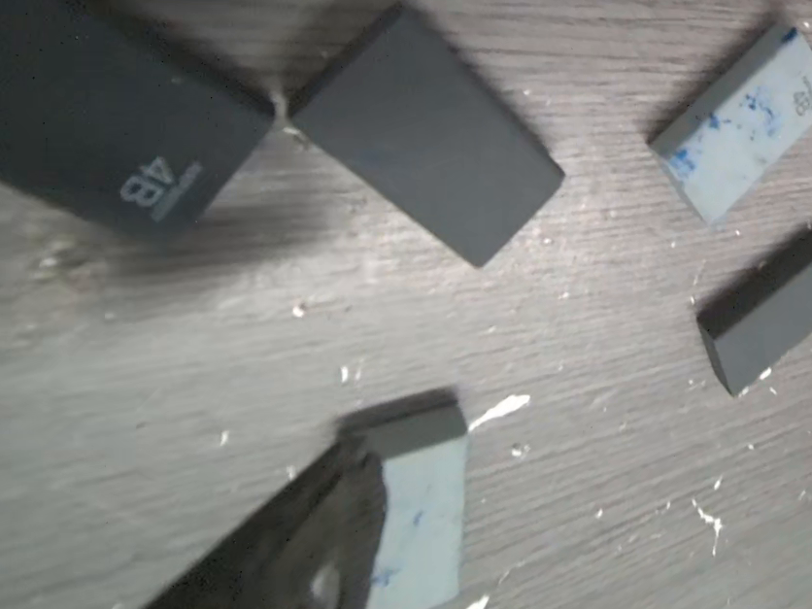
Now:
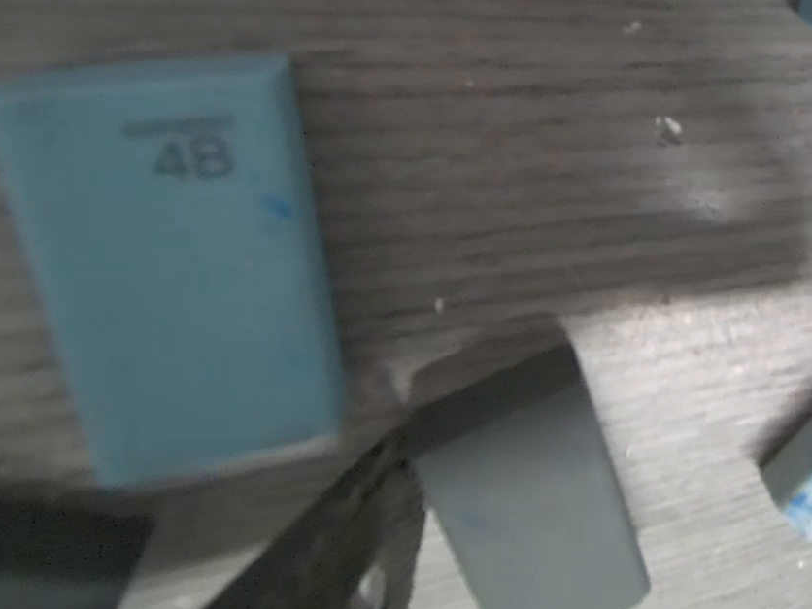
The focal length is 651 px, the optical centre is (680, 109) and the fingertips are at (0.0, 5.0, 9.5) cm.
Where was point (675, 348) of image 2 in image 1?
[592, 14]
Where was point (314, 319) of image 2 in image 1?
out of view
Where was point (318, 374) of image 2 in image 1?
out of view
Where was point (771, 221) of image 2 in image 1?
out of view
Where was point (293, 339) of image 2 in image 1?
out of view
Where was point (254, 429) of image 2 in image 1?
out of view
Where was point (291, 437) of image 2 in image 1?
out of view
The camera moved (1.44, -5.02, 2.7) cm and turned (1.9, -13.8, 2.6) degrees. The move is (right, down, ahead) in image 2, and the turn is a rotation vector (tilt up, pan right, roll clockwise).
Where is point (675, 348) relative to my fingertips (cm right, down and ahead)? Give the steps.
In image 1: (592, 14)
Lens distortion: small
Corrected for the turn = (592, 14) rotated by (-1.9, 13.8, -2.6) degrees = (746, 37)
Shift in y = 37 - 348 = -311 px
Pixels from centre = 37 - 109 = -72 px
Depth = (focal length * move down - pixels from centre * move ahead) / shift = (651 * (-5.02) - (-72) * 2.7) / (-311) = (-3268.02 - (-194.4)) / (-311) = -3073.62 / (-311) = 9.9 cm
Right of the camera ≈ -0.1 cm
Down from the camera ≈ 3.4 cm
From the fingertips = (right, down, depth) - fingertips = (-0.1, 3.4, 9.9) - (0.0, 5.0, 9.5) = (-0.1, -1.6, 0.4) cm
Between the fingers? maybe
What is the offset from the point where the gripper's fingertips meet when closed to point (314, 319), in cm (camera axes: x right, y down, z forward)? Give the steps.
In image 1: out of view, so can't triangulate
Estimated depth ≈ 7.7 cm
Right of the camera ≈ -4.4 cm
Down from the camera ≈ 2.3 cm
From the fingertips = (right, down, depth) - fingertips = (-4.4, 2.3, 7.7) - (0.0, 5.0, 9.5) = (-4.4, -2.7, -1.8) cm
Between the fingers? no
